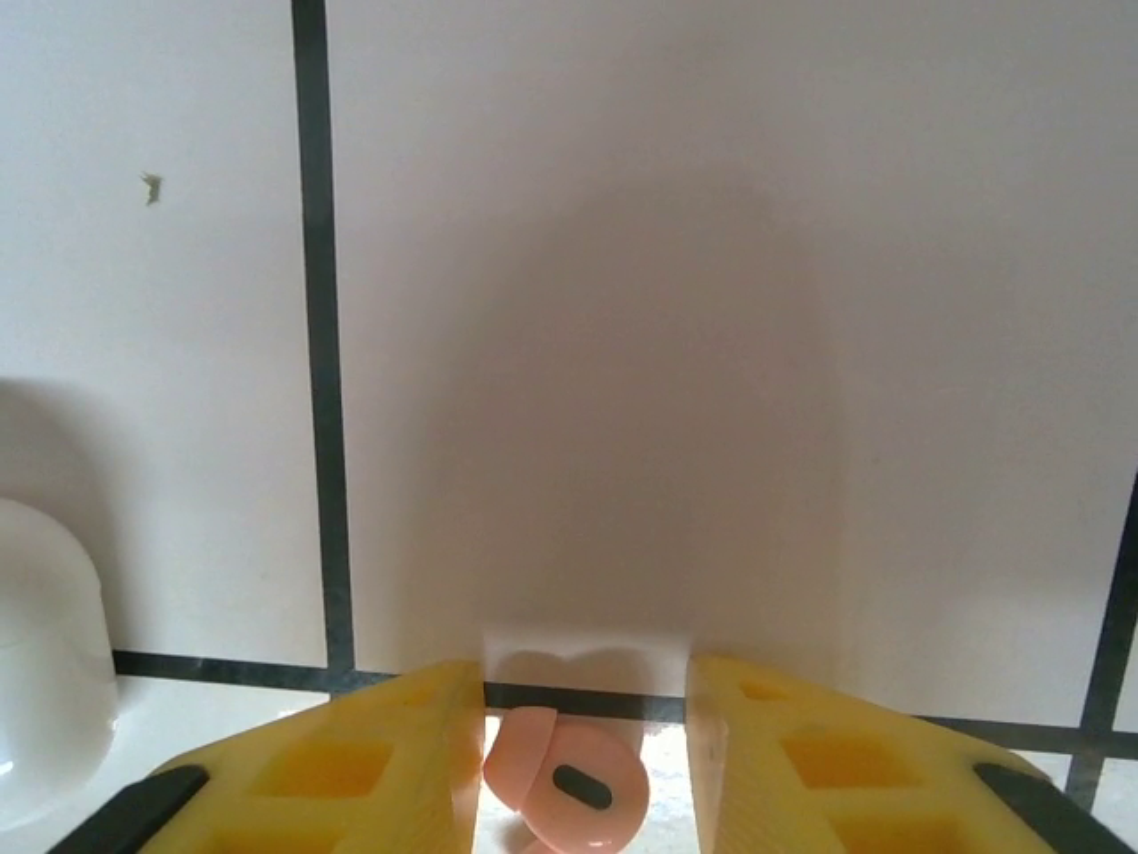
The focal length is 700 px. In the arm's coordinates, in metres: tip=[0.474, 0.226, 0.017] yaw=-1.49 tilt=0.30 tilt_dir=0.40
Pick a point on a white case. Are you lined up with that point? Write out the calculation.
White case: pixel (36, 659)
Spot straight below the gripper: (585, 687)
Offset right in the picture ≈ -0.065 m
Offset up in the picture ≈ 0.010 m
Picture right, in the arm's axes = (cos(yaw), sin(yaw)) = (cos(-1.49), sin(-1.49)) = (0.081, -0.997)
Picture up, in the arm's axes = (-sin(yaw), cos(yaw)) = (0.997, 0.081)
Move = offset right × picture right + offset up × picture up = -0.065 × (0.081, -0.997) + 0.010 × (0.997, 0.081) = (0.005, 0.066) m
Target = tip + move = (0.474, 0.226) + (0.005, 0.066) = (0.479, 0.292) m
Distance to move = √(0.005² + 0.066²) = 0.066 m
Lined up (within 0.02 m)? 0.066 ≥ 0.02, so no
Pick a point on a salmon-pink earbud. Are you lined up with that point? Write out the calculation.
Salmon-pink earbud: pixel (566, 801)
Spot straight below the gripper: (585, 687)
Offset right in the picture ≈ -0.002 m
Offset up in the picture ≈ -0.011 m
Picture right, in the arm's axes = (cos(yaw), sin(yaw)) = (cos(-1.49), sin(-1.49)) = (0.081, -0.997)
Picture up, in the arm's axes = (-sin(yaw), cos(yaw)) = (0.997, 0.081)
Move = offset right × picture right + offset up × picture up = -0.002 × (0.081, -0.997) + (-0.011) × (0.997, 0.081) = (-0.011, 0.001) m
Target = tip + move = (0.474, 0.226) + (-0.011, 0.001) = (0.463, 0.227) m
Distance to move = √((-0.011)² + 0.001²) = 0.011 m
Lined up (within 0.02 m)? 0.011 < 0.02, so yes
